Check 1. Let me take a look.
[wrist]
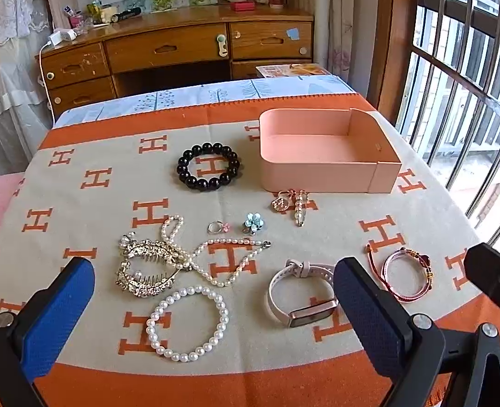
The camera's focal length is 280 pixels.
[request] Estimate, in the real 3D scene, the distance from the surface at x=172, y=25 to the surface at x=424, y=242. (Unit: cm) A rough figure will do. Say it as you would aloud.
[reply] one hundred five centimetres
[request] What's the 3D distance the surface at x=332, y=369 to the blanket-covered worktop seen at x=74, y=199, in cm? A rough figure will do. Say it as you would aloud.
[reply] thirty-eight centimetres
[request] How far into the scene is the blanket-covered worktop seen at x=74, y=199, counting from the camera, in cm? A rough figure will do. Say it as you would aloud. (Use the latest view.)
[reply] thirty-four centimetres
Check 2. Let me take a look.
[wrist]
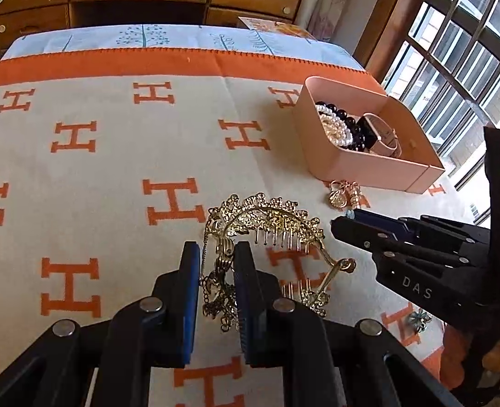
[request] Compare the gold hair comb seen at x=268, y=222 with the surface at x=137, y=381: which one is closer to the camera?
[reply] the surface at x=137, y=381
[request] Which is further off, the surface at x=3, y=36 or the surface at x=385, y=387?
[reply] the surface at x=3, y=36
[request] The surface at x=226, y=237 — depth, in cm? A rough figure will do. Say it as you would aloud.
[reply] thirteen centimetres
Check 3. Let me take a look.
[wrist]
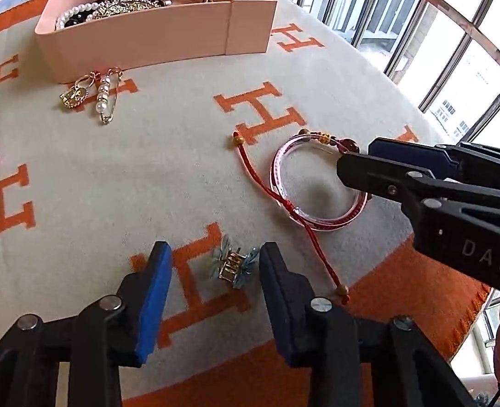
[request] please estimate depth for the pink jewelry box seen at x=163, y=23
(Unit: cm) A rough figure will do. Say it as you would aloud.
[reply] sixteen centimetres
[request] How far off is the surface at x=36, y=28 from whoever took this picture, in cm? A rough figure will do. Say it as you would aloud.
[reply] thirteen centimetres
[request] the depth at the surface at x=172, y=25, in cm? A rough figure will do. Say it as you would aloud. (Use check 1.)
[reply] eighty-nine centimetres
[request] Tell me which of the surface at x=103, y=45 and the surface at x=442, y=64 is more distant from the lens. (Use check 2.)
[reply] the surface at x=442, y=64
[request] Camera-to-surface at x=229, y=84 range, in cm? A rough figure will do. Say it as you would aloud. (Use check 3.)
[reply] nineteen centimetres
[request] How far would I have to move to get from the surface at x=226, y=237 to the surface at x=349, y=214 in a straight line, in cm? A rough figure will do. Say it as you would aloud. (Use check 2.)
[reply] thirteen centimetres
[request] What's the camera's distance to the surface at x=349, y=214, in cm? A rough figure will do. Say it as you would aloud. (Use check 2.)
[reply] twenty-three centimetres
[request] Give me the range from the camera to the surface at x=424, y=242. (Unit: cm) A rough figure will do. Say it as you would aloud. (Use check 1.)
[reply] twenty-nine centimetres
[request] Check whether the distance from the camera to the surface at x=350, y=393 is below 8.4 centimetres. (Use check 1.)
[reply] nope
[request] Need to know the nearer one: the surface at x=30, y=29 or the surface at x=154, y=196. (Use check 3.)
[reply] the surface at x=154, y=196
